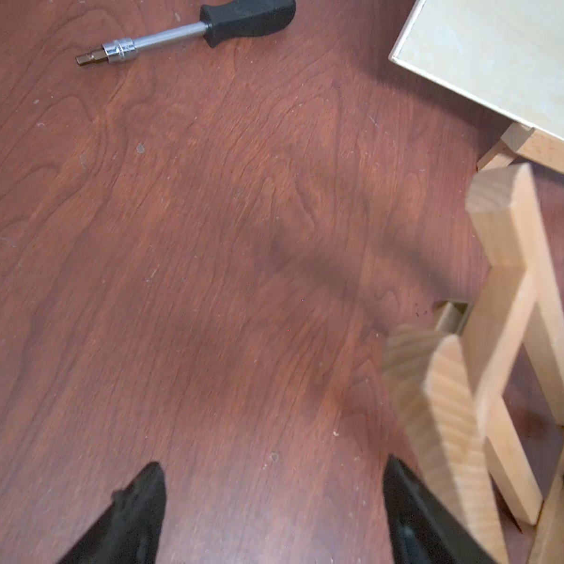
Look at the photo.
Q: What translation, sideways and vertical only, points the jaws at the screwdriver located at (241, 18)? [centimetres] Roughly is fine. Format: JSON Positive means left and down.
A: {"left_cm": 3, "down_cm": -15}
Q: Is the gripper going to be short of the screwdriver located at (241, 18) even after moving 44cm in the direction it points? Format: JSON
A: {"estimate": false}
